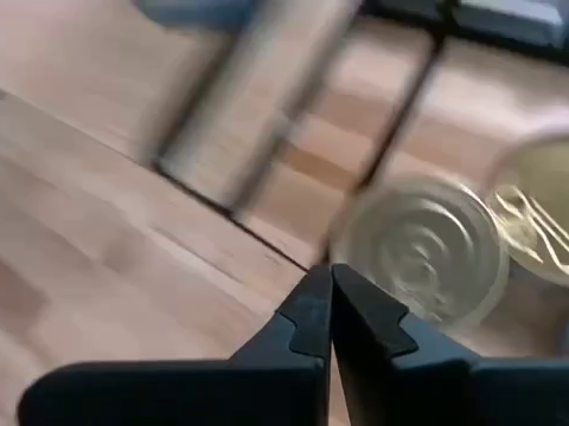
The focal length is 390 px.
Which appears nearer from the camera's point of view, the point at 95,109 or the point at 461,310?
the point at 95,109

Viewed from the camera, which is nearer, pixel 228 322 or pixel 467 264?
pixel 467 264

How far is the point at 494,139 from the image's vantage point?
0.826 ft

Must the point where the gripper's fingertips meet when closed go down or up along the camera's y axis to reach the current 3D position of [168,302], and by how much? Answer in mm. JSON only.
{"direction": "down", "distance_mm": 47}

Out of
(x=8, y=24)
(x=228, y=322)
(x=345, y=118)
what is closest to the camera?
(x=8, y=24)

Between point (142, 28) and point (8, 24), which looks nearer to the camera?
point (142, 28)

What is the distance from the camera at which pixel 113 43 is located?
0.163m

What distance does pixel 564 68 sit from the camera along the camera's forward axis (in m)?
0.253

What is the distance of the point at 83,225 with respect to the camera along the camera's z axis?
325 mm

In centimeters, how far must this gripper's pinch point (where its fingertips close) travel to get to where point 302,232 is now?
16.1

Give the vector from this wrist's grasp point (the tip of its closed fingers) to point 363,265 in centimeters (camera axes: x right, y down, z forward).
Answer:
(2.9, 1.0, 10.1)

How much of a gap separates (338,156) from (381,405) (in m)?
0.232

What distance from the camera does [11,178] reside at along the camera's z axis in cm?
36.7

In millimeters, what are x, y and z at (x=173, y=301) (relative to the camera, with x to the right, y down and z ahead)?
(-80, 64, 281)

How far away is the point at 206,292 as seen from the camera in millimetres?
276

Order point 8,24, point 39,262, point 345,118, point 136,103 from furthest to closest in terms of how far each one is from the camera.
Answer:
point 39,262
point 345,118
point 8,24
point 136,103

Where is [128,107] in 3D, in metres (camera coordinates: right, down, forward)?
(-0.060, -0.041, 0.149)

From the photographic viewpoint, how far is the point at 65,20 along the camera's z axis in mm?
177

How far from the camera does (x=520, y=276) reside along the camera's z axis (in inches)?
8.69

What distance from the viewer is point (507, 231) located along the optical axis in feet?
0.676

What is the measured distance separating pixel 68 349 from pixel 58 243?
3.50 inches

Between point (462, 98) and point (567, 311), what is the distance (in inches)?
6.01

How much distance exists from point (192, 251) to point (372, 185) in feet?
0.461

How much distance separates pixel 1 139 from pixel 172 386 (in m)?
0.454

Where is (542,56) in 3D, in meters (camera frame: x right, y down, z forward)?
(0.178, -0.109, 0.257)

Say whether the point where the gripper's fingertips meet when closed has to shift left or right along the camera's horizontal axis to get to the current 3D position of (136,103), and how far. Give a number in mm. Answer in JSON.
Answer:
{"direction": "left", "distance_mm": 71}
